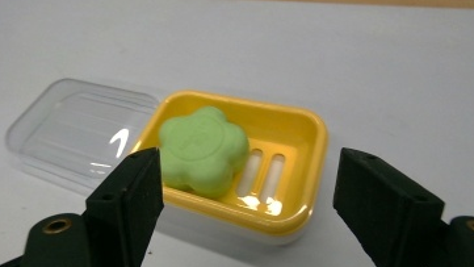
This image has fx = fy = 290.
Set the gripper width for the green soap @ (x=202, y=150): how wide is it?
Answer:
6 cm
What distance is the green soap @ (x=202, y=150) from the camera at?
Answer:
18 cm
